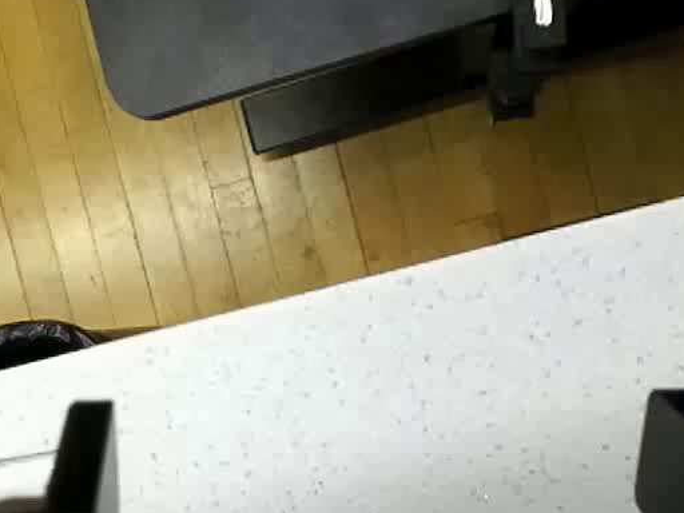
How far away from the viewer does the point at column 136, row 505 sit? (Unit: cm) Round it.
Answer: 44 cm
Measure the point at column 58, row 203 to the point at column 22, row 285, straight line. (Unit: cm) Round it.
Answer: 13 cm
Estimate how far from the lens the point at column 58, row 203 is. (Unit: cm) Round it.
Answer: 134 cm
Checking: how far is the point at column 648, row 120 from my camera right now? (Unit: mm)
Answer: 1307 mm
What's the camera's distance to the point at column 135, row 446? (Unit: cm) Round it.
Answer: 44 cm
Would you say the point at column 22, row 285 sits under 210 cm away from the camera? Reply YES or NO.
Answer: YES
